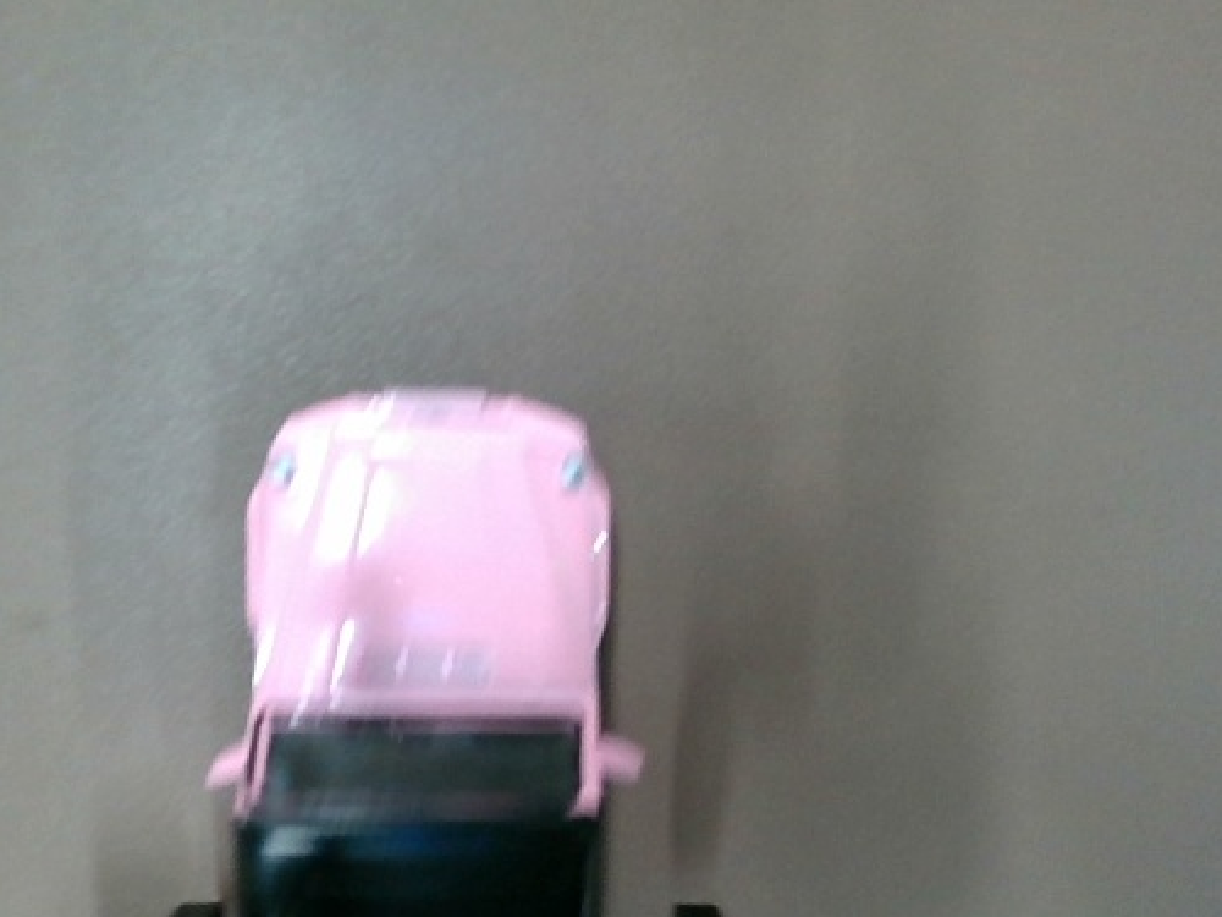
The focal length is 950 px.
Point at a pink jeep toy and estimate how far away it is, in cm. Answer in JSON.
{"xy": [421, 764], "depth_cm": 13.2}
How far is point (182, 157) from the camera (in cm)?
15.4
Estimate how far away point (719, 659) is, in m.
0.164
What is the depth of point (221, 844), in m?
0.164
